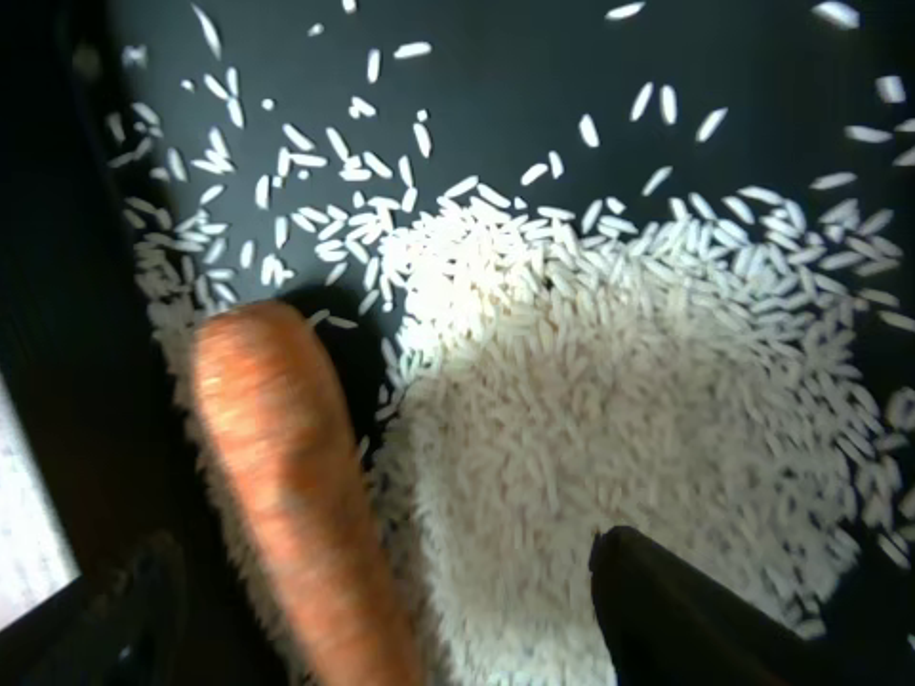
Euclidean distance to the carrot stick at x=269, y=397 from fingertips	3.6 centimetres
